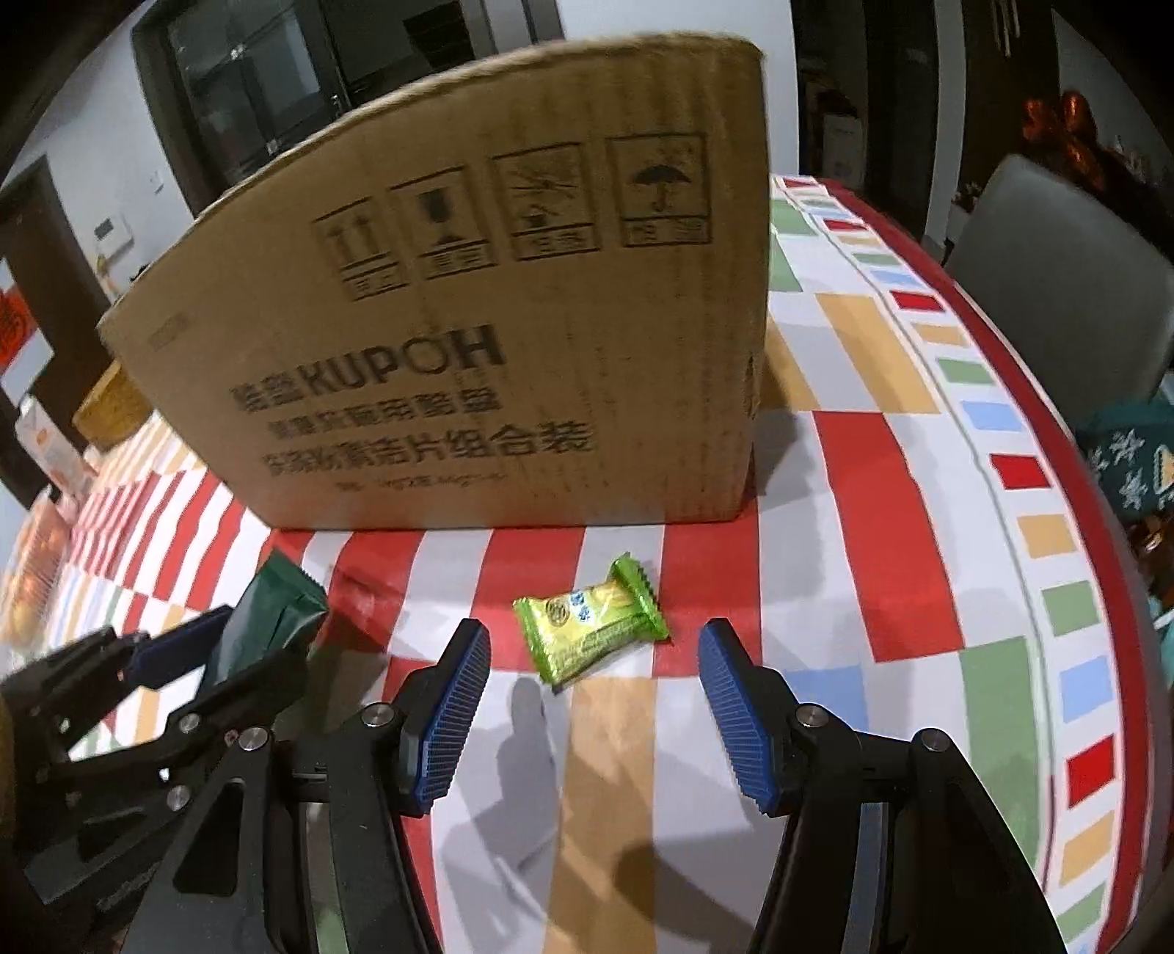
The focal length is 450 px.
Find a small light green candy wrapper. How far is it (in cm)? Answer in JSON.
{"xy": [591, 628], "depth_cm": 13.6}
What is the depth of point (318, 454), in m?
0.140
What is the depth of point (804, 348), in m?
0.214
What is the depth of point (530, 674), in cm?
14.4
